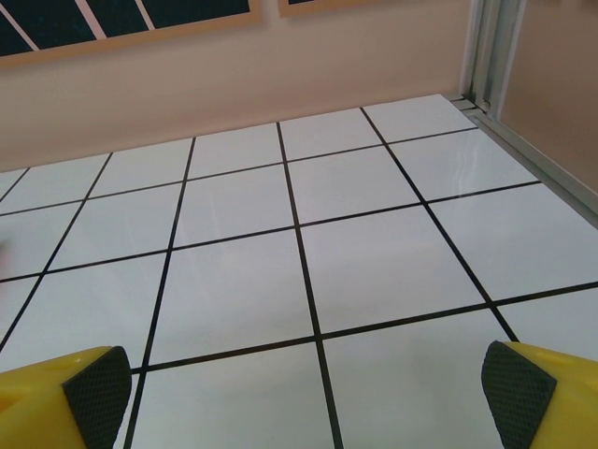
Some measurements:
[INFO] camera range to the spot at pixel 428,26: 0.426 meters
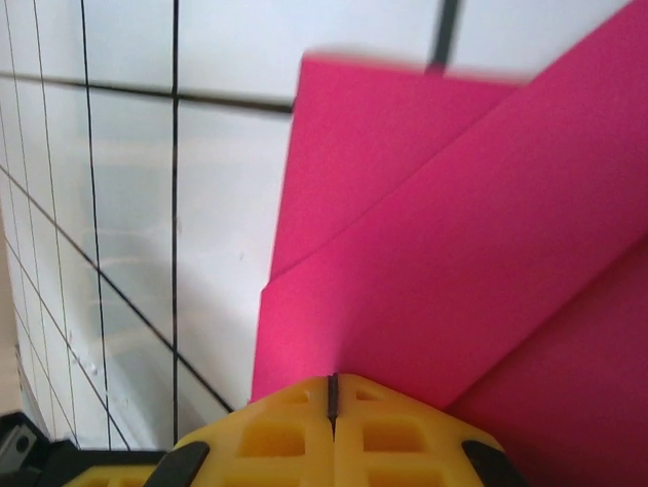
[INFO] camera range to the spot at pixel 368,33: 0.077 meters
